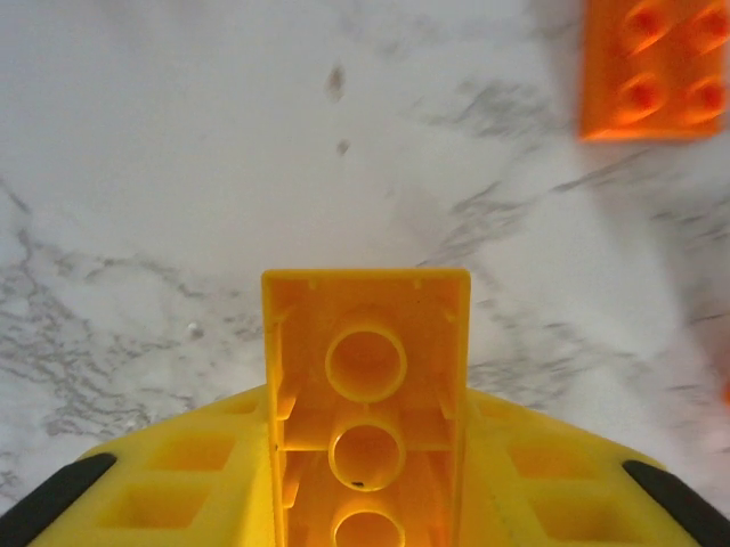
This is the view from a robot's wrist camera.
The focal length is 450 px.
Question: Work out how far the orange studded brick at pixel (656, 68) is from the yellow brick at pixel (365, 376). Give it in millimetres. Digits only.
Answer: 97

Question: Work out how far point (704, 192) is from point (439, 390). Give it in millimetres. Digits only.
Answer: 94

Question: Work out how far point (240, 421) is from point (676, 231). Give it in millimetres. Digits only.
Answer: 119

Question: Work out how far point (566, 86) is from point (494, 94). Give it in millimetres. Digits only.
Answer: 19

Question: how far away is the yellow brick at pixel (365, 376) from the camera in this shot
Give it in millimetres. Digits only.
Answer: 82

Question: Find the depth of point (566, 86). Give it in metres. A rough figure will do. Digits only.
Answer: 0.11

